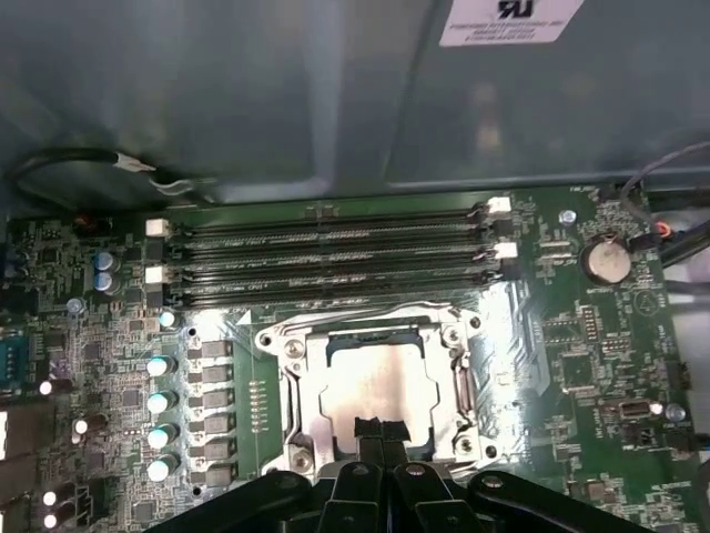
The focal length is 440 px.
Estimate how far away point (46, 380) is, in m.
0.176
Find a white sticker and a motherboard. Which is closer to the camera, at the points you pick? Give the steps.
White sticker: pixel (477, 22), depth ≈ 10.2 cm
Motherboard: pixel (191, 352), depth ≈ 19.2 cm
Comparison: 10.2 < 19.2
Closer to the camera: white sticker
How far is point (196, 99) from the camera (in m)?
0.126
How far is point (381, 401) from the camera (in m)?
0.186
